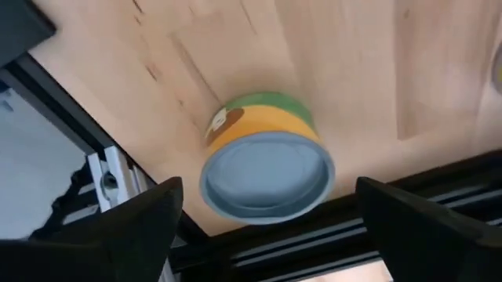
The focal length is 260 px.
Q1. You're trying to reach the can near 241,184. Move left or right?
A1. From what I can see, left.

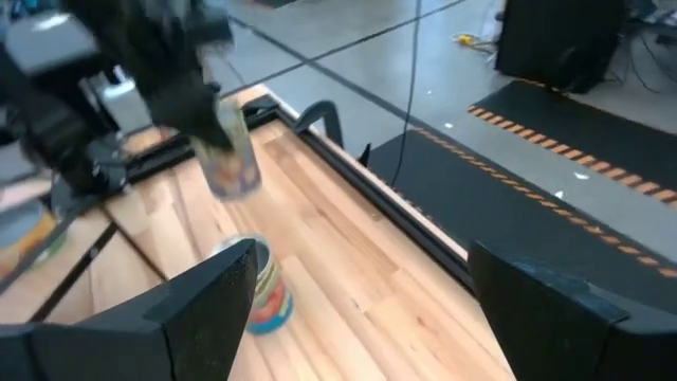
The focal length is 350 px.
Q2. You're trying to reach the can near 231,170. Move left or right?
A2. From what I can see, left.

